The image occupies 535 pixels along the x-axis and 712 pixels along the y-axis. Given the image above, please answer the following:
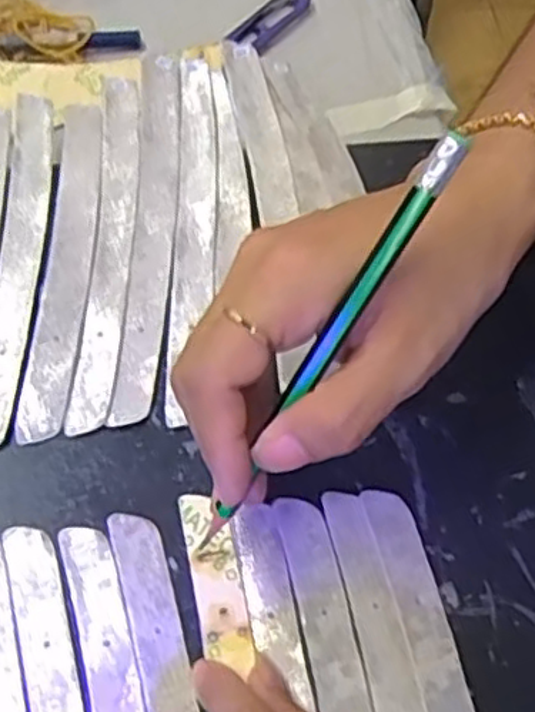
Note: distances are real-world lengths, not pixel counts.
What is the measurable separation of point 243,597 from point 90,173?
0.21m

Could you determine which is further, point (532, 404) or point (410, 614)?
point (532, 404)

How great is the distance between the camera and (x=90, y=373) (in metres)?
0.33

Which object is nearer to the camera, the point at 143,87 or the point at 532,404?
the point at 532,404

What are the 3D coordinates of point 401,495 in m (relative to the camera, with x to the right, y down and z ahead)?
(0.052, 0.056, 0.324)

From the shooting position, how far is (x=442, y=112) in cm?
48.2

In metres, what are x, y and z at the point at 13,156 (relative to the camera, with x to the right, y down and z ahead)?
(-0.119, -0.092, 0.377)

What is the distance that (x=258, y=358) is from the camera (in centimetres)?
23.5

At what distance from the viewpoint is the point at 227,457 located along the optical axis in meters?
0.24

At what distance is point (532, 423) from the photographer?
350 millimetres

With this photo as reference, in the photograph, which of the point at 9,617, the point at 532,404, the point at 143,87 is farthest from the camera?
the point at 143,87

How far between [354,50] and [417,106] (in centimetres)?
5.6

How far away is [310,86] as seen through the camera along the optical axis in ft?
1.58

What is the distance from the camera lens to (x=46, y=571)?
290 millimetres

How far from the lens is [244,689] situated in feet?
0.84

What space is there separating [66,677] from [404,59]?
1.287ft

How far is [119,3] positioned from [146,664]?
15.23 inches

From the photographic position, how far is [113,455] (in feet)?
1.04

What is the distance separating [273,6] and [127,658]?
1.269 ft

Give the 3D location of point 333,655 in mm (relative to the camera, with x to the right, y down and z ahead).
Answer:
(23, 110, 291)

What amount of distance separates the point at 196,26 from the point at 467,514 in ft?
1.07

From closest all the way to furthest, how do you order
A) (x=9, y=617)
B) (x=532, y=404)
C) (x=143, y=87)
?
(x=9, y=617), (x=532, y=404), (x=143, y=87)
